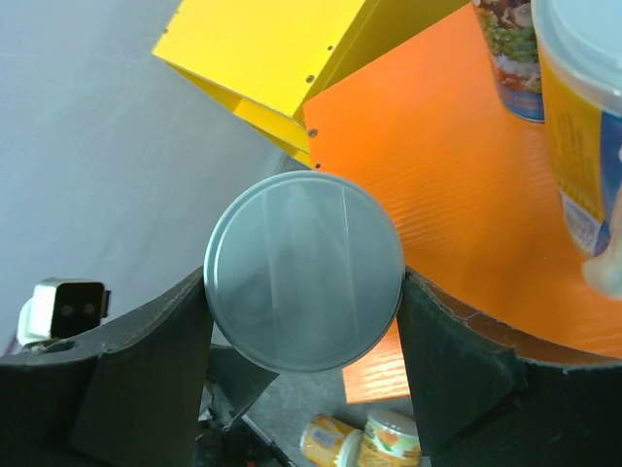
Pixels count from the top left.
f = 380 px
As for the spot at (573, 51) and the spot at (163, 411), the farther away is the spot at (163, 411).
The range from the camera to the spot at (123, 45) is 61 cm.
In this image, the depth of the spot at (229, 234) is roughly 12 cm.
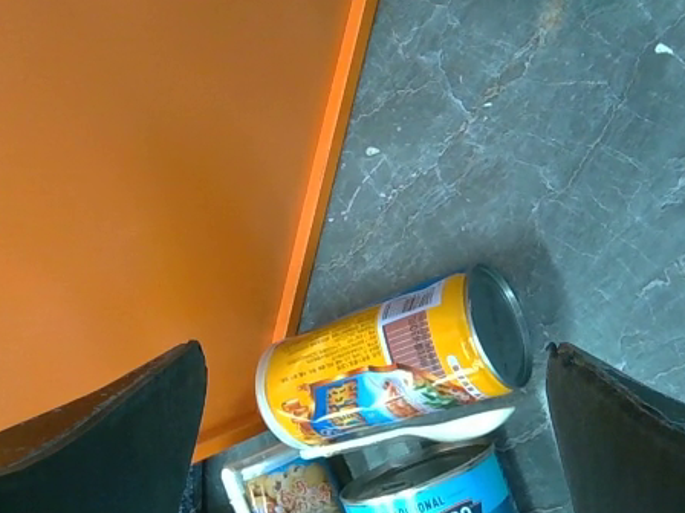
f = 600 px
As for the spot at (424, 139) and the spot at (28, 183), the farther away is the spot at (424, 139).
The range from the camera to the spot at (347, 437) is 32 cm.
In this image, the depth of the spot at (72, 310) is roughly 27 cm.
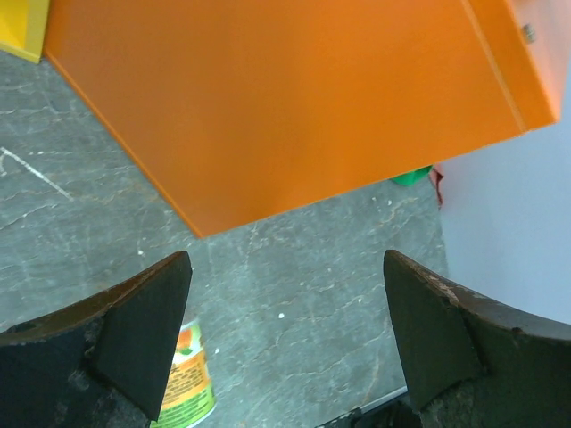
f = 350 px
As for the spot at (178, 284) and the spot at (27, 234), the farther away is the spot at (27, 234).
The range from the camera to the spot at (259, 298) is 44 cm.
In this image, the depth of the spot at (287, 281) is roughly 47 cm.
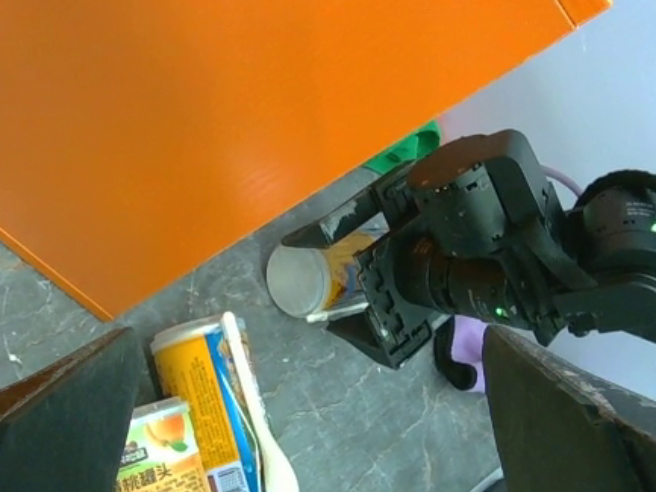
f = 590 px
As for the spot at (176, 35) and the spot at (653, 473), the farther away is the spot at (176, 35).
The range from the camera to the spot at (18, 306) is 36 cm.
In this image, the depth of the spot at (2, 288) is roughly 36 cm.
